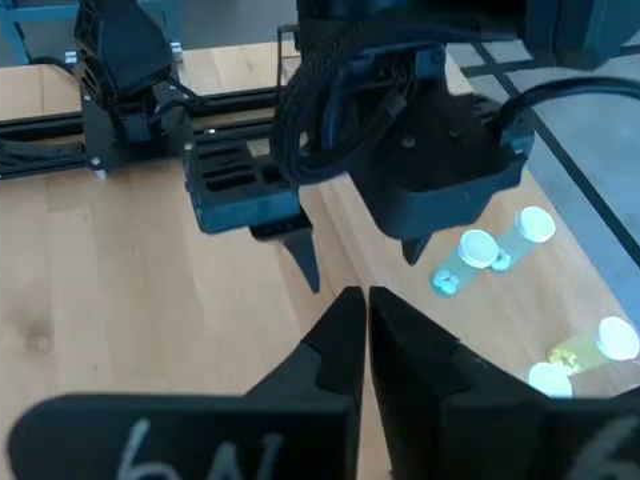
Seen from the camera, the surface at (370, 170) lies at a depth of 17.1 cm.
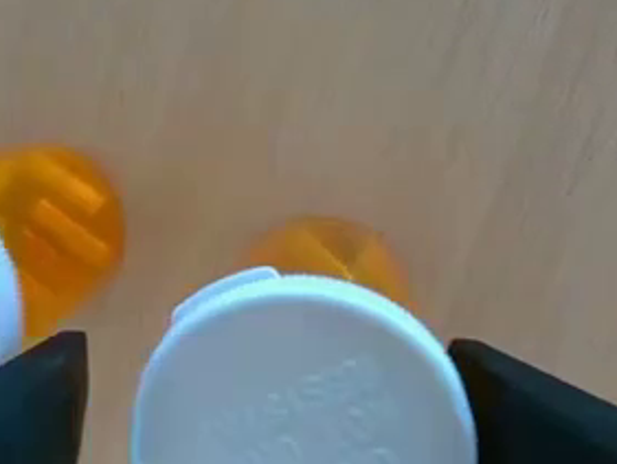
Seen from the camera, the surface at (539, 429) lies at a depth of 8.4 cm.
